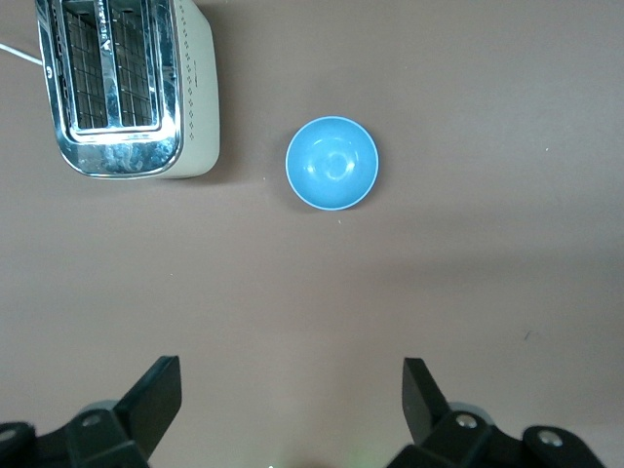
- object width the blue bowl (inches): 5.5
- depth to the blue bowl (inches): 22.9
